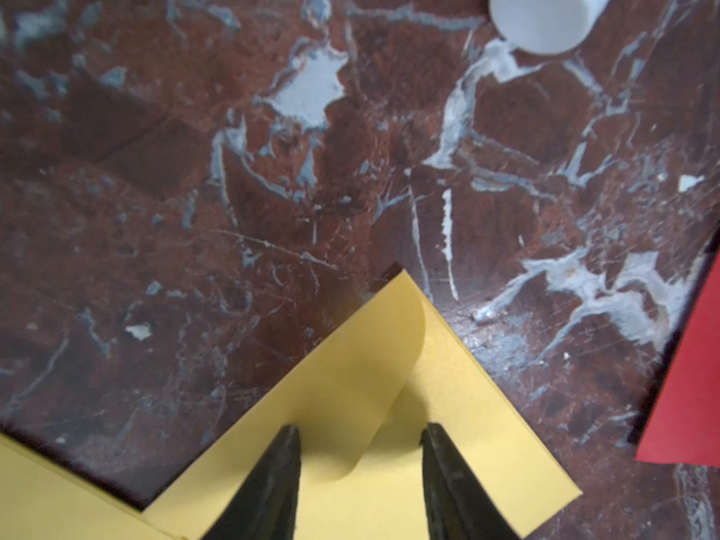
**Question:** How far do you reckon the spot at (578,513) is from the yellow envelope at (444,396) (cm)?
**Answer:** about 8.2 centimetres

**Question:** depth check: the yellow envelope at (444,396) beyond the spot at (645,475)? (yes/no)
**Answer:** no

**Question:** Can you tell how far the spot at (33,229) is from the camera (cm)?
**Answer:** about 7.8 centimetres

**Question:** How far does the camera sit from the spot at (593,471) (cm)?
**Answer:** about 11.7 centimetres

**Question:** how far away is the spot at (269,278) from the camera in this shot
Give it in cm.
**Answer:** about 8.7 centimetres

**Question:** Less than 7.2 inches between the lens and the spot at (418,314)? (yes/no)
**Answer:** yes

